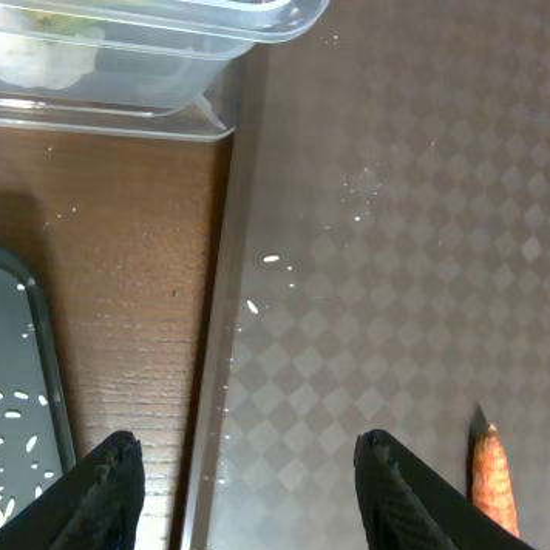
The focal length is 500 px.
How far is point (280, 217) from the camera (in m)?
0.231
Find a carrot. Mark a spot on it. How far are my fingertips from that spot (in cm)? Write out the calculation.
Where the fingertips would meet: pixel (239, 457), depth: about 9.5 cm
Carrot: pixel (493, 499), depth: about 24.6 cm
Forward = object depth - fingertip depth = 24.6 - 9.5 = 15.1 cm
Right of the fingertips: about 12.4 cm
Down from the fingertips: about 7.5 cm
Distance = sqrt(forward^2 + right^2 + down^2) = sqrt(15.1^2 + 12.4^2 + 7.5^2) = 20.9 cm
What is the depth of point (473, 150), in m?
0.263
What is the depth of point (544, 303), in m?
0.278
